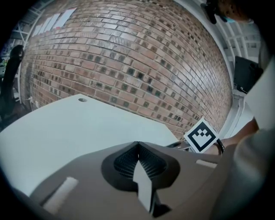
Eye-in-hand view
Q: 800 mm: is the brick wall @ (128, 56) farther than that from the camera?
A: no
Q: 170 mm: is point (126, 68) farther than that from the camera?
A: yes
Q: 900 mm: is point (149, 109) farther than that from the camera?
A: no
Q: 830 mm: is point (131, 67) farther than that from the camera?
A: no
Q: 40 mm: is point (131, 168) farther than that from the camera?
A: yes
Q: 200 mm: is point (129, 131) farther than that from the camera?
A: yes
